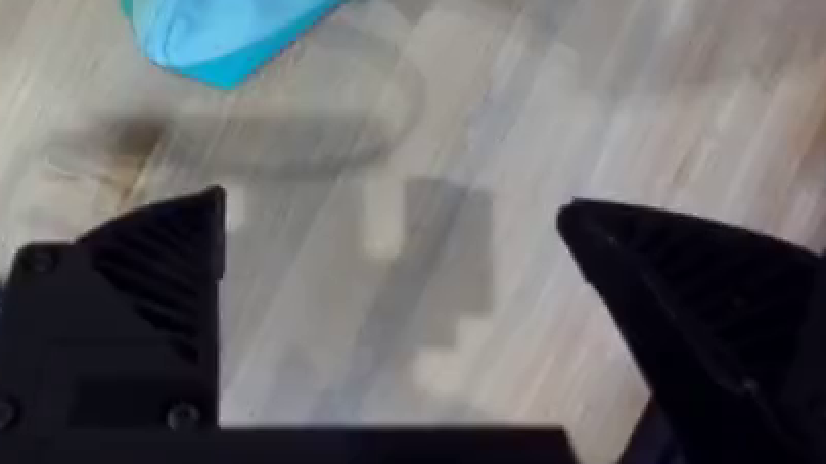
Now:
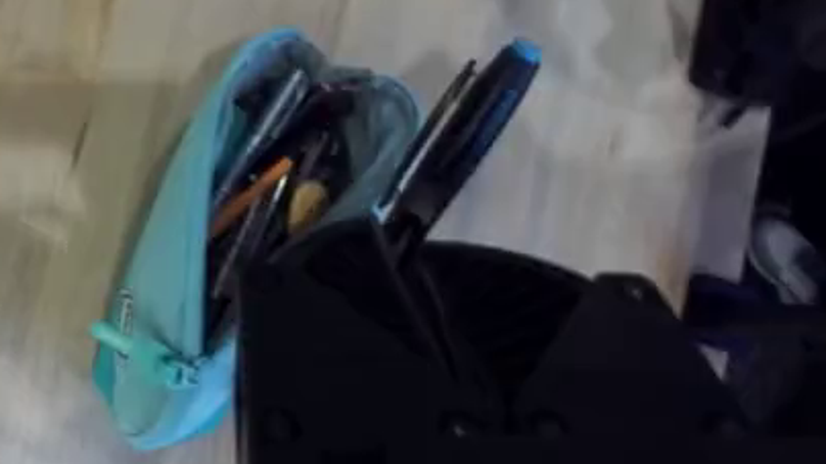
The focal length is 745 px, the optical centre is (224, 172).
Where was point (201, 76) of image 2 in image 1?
out of view
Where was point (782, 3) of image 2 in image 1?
out of view
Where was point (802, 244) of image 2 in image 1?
out of view
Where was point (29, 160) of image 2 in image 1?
out of view
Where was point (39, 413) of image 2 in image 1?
[57, 30]
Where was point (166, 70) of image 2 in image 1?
out of view
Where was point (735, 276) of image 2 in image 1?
out of view
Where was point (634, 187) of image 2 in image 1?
out of view
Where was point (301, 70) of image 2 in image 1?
out of view
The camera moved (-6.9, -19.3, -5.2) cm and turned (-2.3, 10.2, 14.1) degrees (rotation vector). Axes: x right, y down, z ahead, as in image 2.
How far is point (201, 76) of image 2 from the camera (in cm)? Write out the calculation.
In image 1: out of view, so can't triangulate
Depth ≈ 44.3 cm
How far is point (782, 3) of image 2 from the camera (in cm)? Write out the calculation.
In image 1: out of view, so can't triangulate
Depth ≈ 49.9 cm
